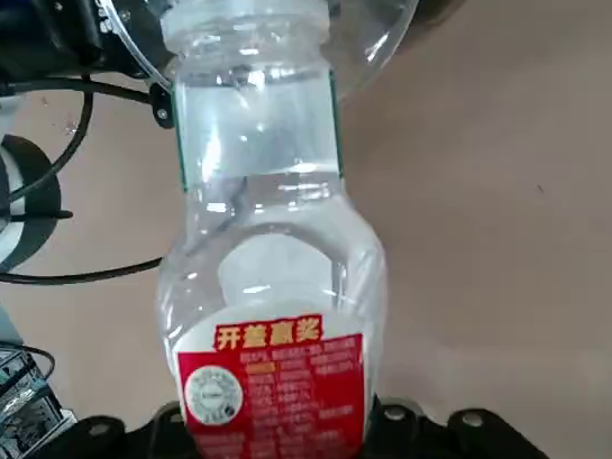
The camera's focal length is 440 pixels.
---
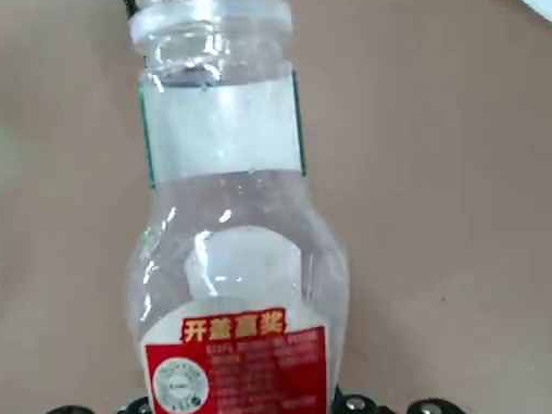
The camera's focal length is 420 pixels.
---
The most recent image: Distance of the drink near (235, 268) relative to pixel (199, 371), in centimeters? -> 2.4 cm
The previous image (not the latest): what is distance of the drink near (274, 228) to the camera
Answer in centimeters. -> 10.2 cm
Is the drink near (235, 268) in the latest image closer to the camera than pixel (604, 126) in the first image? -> yes
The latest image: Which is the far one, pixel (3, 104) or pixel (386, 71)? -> pixel (3, 104)
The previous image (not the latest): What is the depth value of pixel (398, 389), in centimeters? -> 67.6 cm
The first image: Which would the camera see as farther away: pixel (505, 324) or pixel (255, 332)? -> pixel (505, 324)
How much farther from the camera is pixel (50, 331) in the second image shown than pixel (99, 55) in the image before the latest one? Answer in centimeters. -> 40.1 cm
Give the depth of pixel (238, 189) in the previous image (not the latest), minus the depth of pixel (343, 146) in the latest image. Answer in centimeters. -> -44.8 cm
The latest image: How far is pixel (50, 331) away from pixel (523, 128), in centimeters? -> 67.8 cm
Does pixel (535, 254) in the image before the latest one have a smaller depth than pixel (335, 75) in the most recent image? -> yes
